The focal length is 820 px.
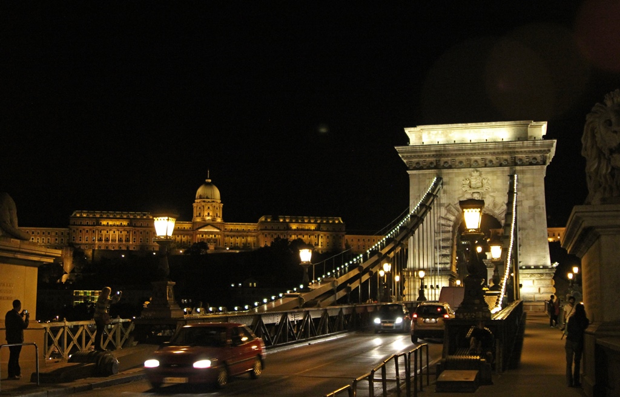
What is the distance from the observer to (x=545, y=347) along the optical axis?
22.0 meters

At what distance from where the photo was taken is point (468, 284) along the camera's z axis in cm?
1521

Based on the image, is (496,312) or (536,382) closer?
(536,382)

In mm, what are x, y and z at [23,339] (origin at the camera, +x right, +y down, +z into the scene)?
(-5413, 2664, 15508)

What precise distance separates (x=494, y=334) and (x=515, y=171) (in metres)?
42.4

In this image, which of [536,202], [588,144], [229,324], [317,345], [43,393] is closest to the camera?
[588,144]

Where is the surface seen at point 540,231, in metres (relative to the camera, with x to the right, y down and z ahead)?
(15.16, 2.17, 53.94)

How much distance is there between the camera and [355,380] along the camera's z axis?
7.95m

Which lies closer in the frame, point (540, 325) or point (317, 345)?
point (317, 345)

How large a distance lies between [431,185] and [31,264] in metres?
42.5

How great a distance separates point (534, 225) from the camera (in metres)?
54.2

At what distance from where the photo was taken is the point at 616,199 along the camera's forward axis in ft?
31.4

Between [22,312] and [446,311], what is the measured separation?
49.3 ft

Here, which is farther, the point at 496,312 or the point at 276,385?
the point at 496,312

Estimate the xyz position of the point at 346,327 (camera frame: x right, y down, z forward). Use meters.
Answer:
(1.46, 5.16, 32.72)

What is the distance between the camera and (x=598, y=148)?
9.90 meters

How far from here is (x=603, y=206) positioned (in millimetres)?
9484

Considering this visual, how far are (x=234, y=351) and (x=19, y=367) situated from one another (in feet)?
12.5

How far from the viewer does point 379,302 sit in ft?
124

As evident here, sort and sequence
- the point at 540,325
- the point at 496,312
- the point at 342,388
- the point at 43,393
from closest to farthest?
1. the point at 342,388
2. the point at 43,393
3. the point at 496,312
4. the point at 540,325

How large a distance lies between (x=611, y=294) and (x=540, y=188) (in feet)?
154

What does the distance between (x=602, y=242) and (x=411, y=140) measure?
49.4 m

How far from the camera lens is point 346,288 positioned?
39.8 metres
